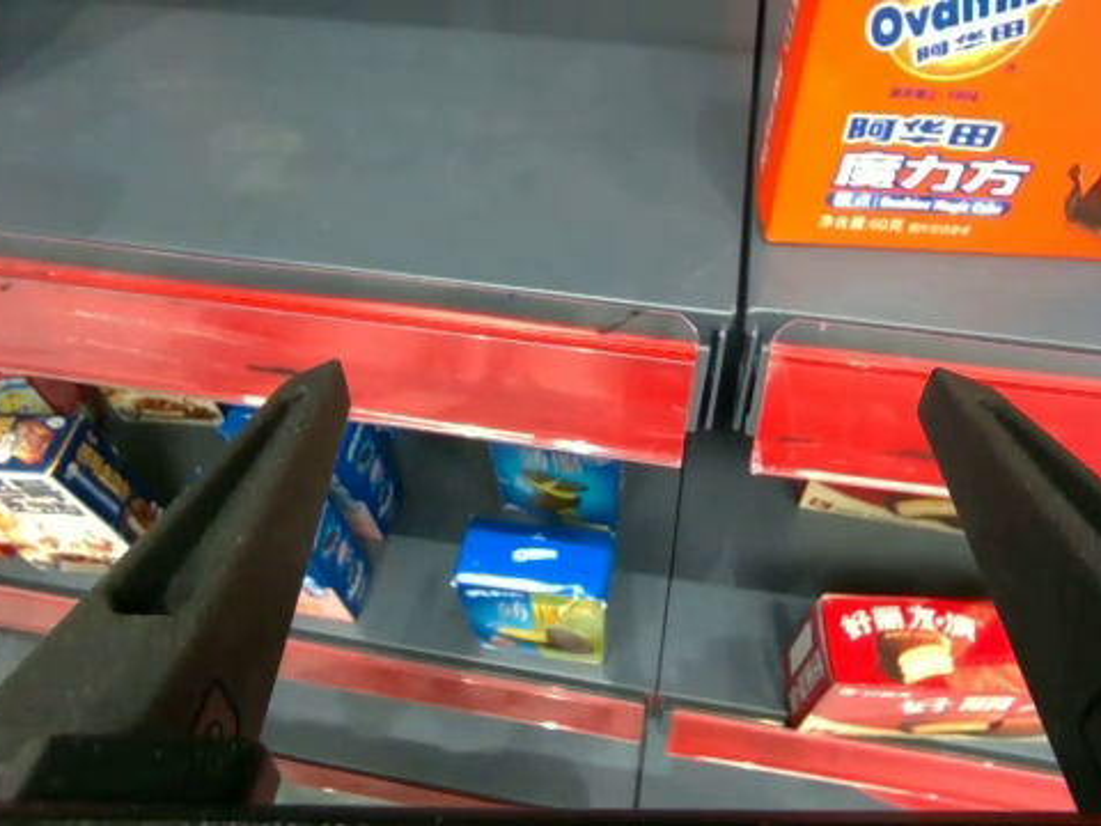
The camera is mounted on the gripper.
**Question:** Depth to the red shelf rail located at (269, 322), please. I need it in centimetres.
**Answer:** About 23.1 cm.

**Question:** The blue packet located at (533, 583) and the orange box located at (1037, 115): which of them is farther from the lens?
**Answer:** The blue packet.

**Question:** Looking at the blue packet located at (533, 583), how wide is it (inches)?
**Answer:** About 3.9 in.

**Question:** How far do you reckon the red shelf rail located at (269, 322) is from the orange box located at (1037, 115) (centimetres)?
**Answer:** About 22.2 cm.

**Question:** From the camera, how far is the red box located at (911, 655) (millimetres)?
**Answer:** About 481 mm.

